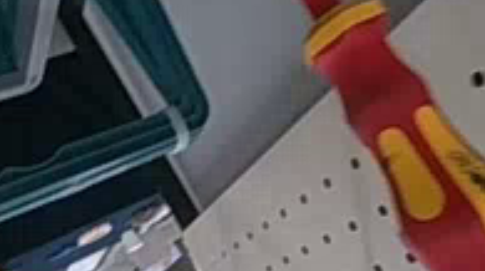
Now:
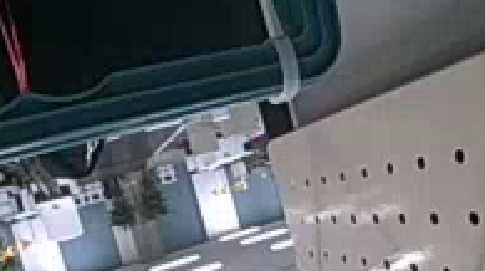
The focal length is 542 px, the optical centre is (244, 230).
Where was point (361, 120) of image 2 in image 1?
[251, 184]
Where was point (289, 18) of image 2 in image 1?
[169, 92]
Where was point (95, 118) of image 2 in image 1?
[57, 178]
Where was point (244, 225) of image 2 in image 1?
out of view
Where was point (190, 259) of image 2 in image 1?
out of view
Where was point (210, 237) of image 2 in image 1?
out of view
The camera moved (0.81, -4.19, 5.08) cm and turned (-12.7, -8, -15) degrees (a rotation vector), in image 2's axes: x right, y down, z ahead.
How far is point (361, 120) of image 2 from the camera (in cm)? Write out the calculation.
Same point in image 1: (251, 184)
Lens distortion: small
Corrected for the turn = (251, 184) rotated by (12.7, 8, 15) degrees = (358, 72)
Parallax in y = 72 - 120 = -48 px
Pixels from centre = 72 - 230 = -158 px
Depth = (focal length * move down - pixels from centre * move ahead) / parallax = (542 * (-4.19) - (-158) * 5.08) / (-48) = (-2270.98 - (-802.64)) / (-48) = -1468.34 / (-48) = 30.6 cm
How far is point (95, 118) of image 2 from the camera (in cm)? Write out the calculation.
Same point in image 1: (57, 178)
Lens distortion: small
Corrected for the turn = (57, 178) rotated by (12.7, 8, 15) degrees = (166, 19)
Parallax in y = 19 - 118 = -99 px
Pixels from centre = 19 - 230 = -211 px
Depth = (focal length * move down - pixels from centre * move ahead) / parallax = (542 * (-4.19) - (-211) * 5.08) / (-99) = (-2270.98 - (-1071.88)) / (-99) = -1199.1 / (-99) = 12.1 cm
